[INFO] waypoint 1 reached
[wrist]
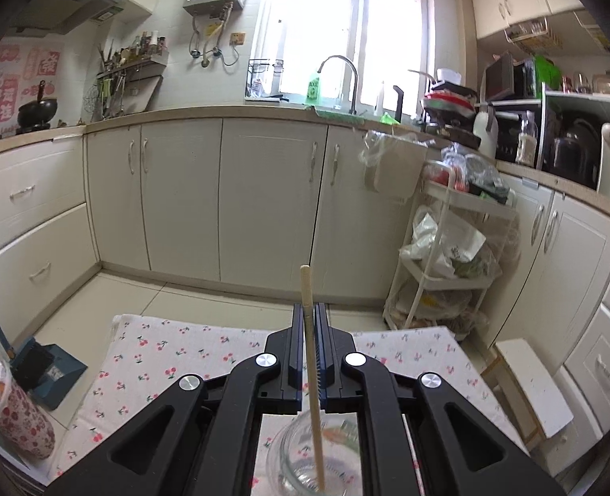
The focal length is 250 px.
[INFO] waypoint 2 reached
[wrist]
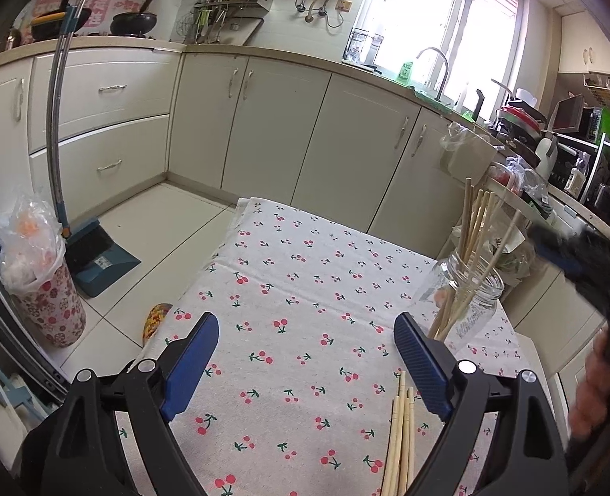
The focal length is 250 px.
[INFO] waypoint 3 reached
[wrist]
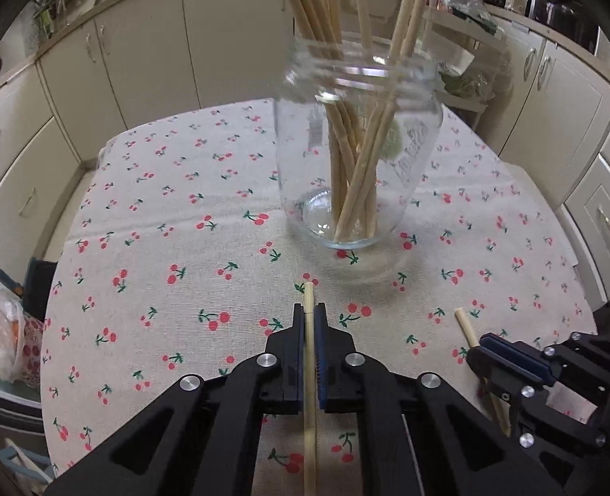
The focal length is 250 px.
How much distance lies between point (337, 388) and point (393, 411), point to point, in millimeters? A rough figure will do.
21mm.
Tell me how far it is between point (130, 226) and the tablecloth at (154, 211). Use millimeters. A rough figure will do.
24mm.
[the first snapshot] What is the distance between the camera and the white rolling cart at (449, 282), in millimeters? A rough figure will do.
711mm.
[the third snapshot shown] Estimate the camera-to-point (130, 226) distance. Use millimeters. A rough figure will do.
164mm.
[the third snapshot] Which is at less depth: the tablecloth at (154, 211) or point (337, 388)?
Point (337, 388).
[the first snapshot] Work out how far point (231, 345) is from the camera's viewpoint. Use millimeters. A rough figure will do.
296mm.
